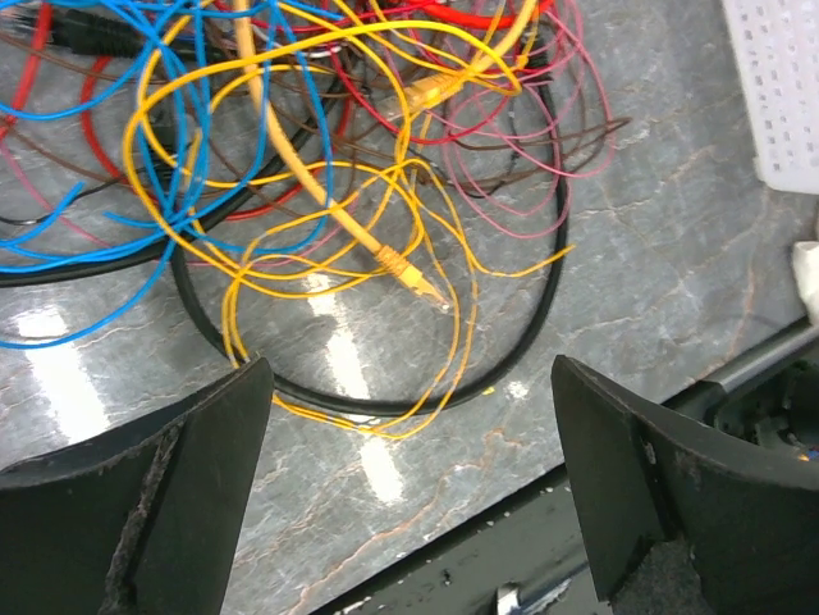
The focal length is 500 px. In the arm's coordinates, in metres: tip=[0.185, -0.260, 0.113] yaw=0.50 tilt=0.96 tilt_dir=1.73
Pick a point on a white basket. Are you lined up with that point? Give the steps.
White basket: pixel (774, 32)
Spot straight below the gripper: (321, 350)
Gap right in the image ≈ 0.285 m
Gap up in the image ≈ 0.196 m
Image right, in the arm's axes = (cos(yaw), sin(yaw)) = (cos(0.50), sin(0.50)) = (0.878, 0.479)
Image up, in the arm's axes = (-sin(yaw), cos(yaw)) = (-0.479, 0.878)
Move = gap right × image right + gap up × image up = 0.285 × (0.878, 0.479) + 0.196 × (-0.479, 0.878) = (0.156, 0.309) m
Target = tip + move = (0.185, -0.260) + (0.156, 0.309) = (0.341, 0.049) m
Distance to move = √(0.156² + 0.309²) = 0.346 m
Lined up (within 0.02 m)? 0.346 ≥ 0.02, so no
